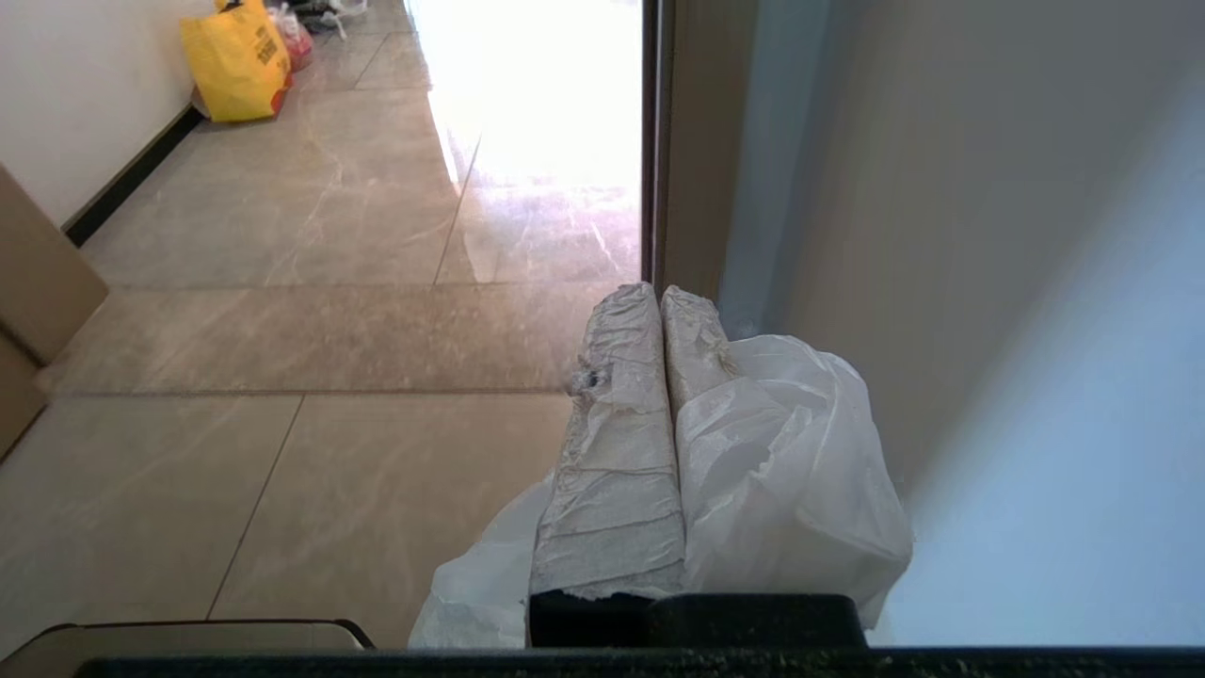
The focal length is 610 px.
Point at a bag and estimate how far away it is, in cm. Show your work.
Pixel: (236, 53)
Edge pixels: (194, 77), (285, 50)
Size in the image = √((285 - 194)² + (77 - 50)²) = 95 px
Physical size ≈ 24.5 cm
Depth = focal length · physical size / size in the image = 610 · 24.5 / 95 = 157.3 cm
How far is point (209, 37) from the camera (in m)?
1.44
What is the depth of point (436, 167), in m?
1.43
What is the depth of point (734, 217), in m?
0.72
